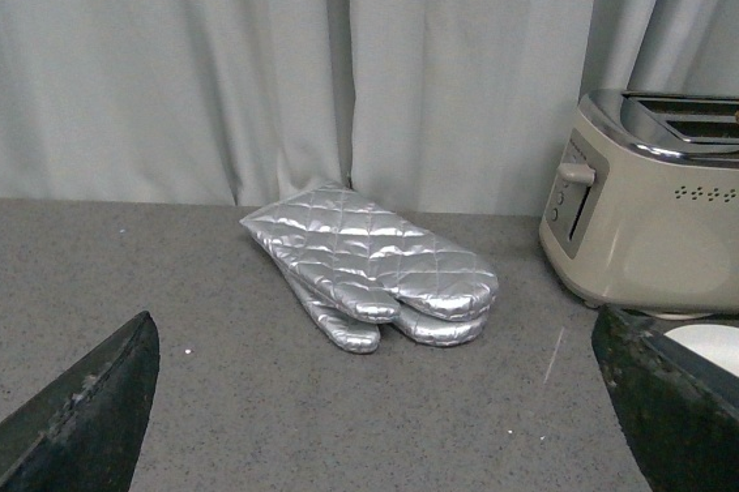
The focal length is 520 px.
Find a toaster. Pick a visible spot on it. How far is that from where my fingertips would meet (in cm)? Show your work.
Where the fingertips would meet: pixel (373, 322), depth: about 10.2 cm
Toaster: pixel (639, 230), depth: about 47.2 cm
Forward = object depth - fingertip depth = 47.2 - 10.2 = 37.0 cm
Right of the fingertips: about 28.0 cm
Down from the fingertips: about -1.6 cm
Distance = sqrt(forward^2 + right^2 + down^2) = sqrt(37.0^2 + 28.0^2 + (-1.6)^2) = 46.4 cm
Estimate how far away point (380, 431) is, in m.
0.409
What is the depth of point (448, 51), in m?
0.586
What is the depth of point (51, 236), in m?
0.623
